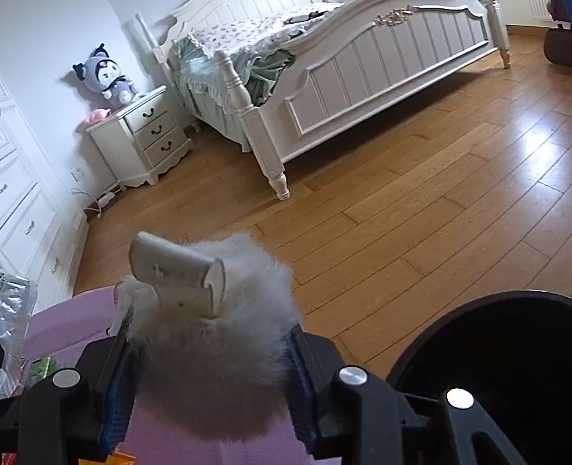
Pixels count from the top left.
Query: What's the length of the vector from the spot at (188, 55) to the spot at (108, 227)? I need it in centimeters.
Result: 171.3
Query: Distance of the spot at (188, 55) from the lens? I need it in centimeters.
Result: 287.3
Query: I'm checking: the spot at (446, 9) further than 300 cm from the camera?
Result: no
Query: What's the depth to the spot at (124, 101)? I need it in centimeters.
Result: 254.3
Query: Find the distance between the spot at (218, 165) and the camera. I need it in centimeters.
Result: 235.9
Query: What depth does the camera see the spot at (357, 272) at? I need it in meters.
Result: 1.104
